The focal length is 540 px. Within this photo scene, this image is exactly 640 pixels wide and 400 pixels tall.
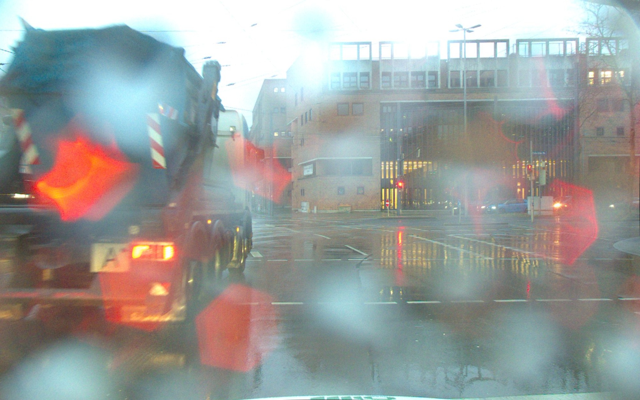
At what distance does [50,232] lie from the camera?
518 centimetres

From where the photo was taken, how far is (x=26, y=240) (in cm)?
553

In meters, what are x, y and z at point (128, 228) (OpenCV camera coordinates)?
(-1.95, 0.30, 5.33)

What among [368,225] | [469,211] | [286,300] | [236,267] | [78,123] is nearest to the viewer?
[78,123]

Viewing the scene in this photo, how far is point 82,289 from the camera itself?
202 inches

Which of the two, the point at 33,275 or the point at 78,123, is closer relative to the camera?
the point at 33,275

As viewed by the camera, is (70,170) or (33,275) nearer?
(33,275)

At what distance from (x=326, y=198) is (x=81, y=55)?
61137 millimetres

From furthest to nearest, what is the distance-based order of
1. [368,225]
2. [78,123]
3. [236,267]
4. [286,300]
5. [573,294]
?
[368,225] > [236,267] > [573,294] > [286,300] > [78,123]

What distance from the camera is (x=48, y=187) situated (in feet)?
20.7

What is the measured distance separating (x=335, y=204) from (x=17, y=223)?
200ft

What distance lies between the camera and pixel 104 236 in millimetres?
5254

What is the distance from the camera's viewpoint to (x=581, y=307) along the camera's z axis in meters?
7.72

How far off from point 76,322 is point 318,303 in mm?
3649

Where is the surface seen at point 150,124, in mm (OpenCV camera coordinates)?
(-1917, -756, 5910)

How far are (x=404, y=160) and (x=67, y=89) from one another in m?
53.9

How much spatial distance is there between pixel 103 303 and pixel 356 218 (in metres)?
61.8

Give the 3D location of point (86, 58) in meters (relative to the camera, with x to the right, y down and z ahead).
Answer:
(-2.53, -1.40, 5.71)

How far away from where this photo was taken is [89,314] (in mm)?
5146

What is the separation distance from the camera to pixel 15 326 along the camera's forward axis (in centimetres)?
505

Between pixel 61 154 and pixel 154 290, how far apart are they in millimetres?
2178

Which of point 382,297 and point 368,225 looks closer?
point 382,297

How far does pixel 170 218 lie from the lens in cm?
614
